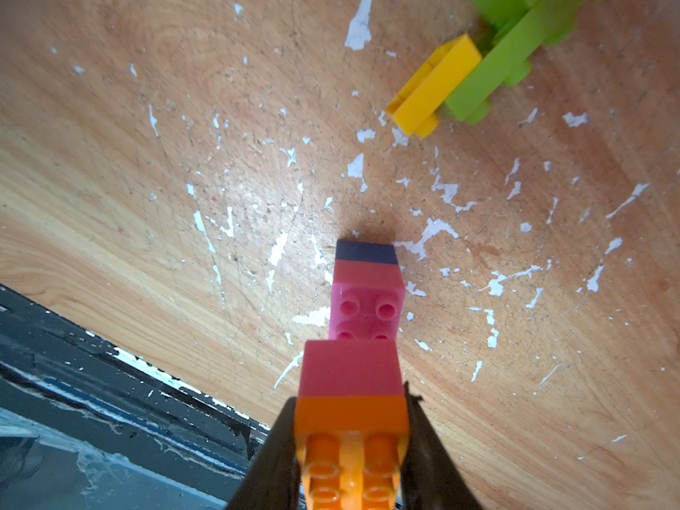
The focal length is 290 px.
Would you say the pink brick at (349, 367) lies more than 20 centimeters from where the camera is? No.
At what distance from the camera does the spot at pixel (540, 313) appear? Approximately 18.8 centimeters.
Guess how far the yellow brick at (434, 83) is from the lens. Approximately 10.3 centimeters.
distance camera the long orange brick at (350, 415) Approximately 7.3 centimeters.
